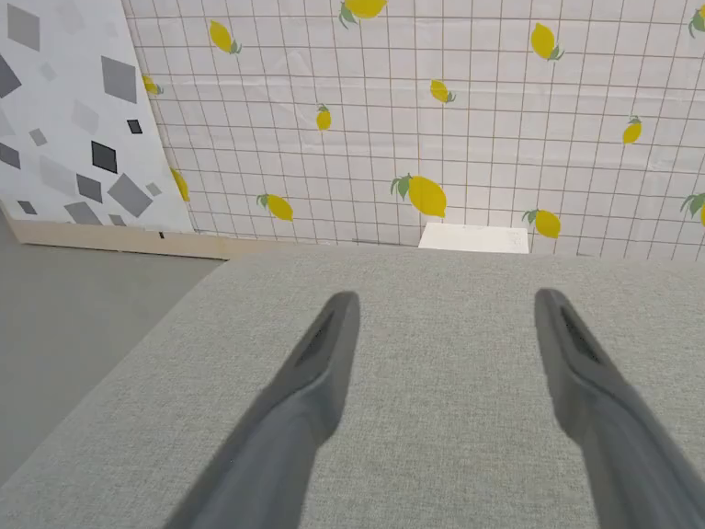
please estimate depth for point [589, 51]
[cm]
70.3
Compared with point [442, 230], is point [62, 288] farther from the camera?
yes
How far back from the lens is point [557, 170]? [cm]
81.8
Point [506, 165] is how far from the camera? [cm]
84.3
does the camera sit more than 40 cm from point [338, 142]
yes
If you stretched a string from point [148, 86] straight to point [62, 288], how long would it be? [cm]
54.7
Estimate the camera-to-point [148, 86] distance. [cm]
98.2
